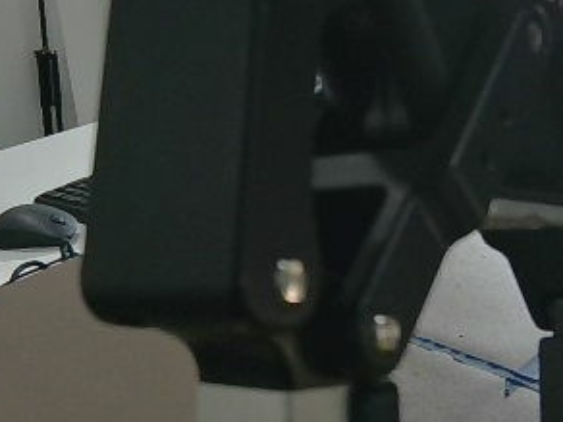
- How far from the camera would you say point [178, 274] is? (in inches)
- It's about 5.0 inches away.
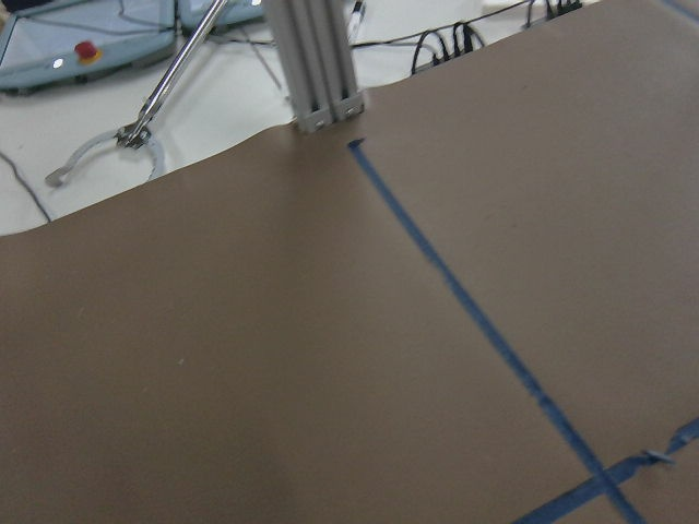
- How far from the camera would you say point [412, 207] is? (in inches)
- It's about 17.6 inches away.
